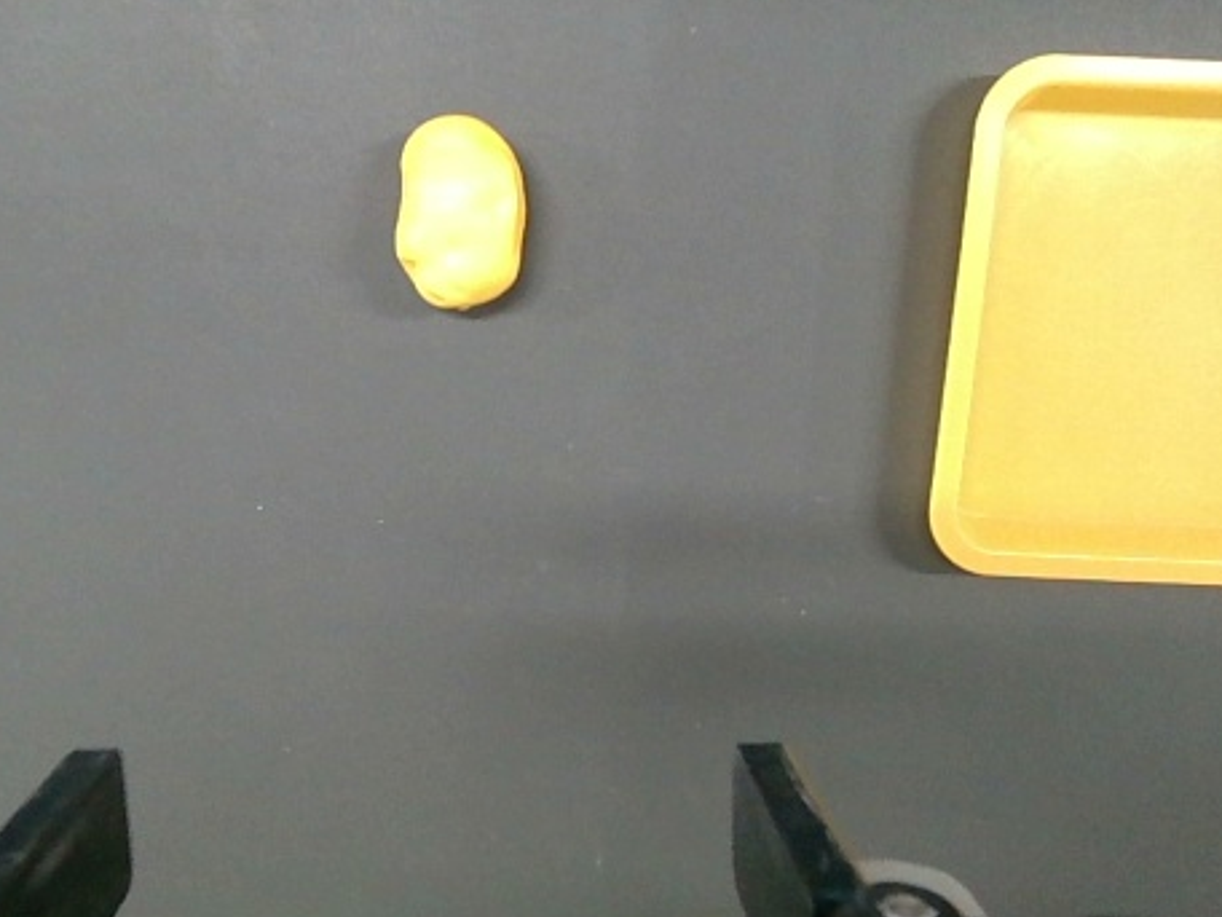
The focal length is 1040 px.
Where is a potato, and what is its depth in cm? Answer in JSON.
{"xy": [456, 218], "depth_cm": 51.0}
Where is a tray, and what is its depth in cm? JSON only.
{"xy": [966, 307], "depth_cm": 53.0}
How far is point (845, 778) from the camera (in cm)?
59.9
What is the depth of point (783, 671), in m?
0.587
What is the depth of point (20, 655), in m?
0.596
